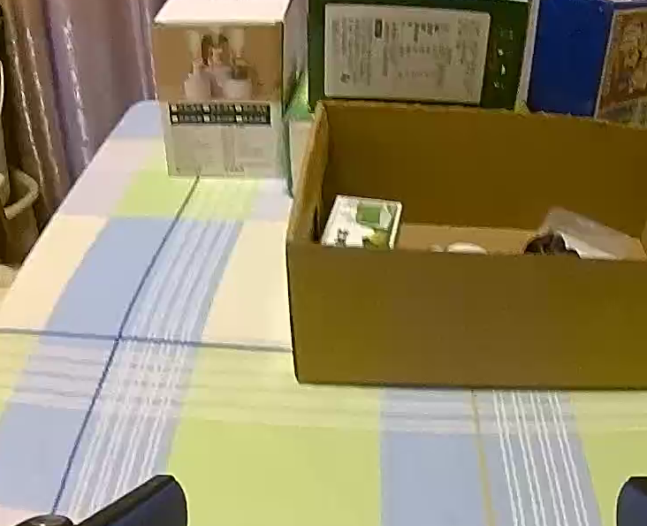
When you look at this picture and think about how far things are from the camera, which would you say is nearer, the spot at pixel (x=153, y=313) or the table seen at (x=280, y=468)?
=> the table seen at (x=280, y=468)
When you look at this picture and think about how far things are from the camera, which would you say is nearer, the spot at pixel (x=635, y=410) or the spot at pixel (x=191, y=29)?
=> the spot at pixel (x=635, y=410)
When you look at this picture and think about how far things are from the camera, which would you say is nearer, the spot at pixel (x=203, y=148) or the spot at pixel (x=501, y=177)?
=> the spot at pixel (x=501, y=177)
